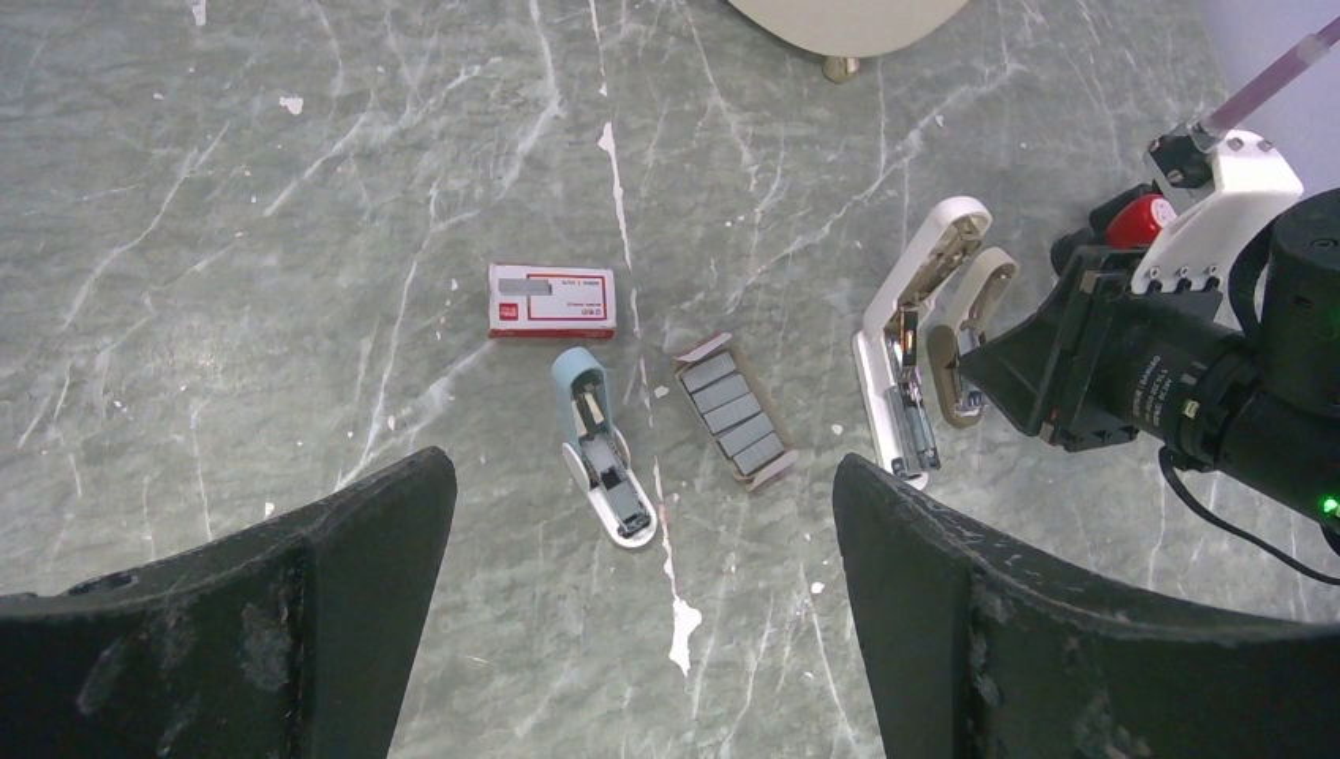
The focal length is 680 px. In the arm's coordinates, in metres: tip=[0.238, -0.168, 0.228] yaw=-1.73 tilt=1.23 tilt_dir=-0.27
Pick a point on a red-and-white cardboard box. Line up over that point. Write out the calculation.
Red-and-white cardboard box: pixel (550, 301)
Where the gripper would land: (526, 547)
Offset right in the image ~ 0.001 m
Offset up in the image ~ 0.129 m
Image right, in the arm's axes = (cos(yaw), sin(yaw)) = (cos(-1.73), sin(-1.73)) = (-0.159, -0.987)
Image up, in the arm's axes = (-sin(yaw), cos(yaw)) = (0.987, -0.159)
Move = offset right * image right + offset up * image up = 0.001 * (-0.159, -0.987) + 0.129 * (0.987, -0.159) = (0.127, -0.021) m
New position = tip + move = (0.238, -0.168) + (0.127, -0.021) = (0.365, -0.189) m
Length of the move = sqrt(0.127**2 + (-0.021)**2) = 0.129 m
Already lined up (within 0.02 m)? 0.129 >= 0.02, so no
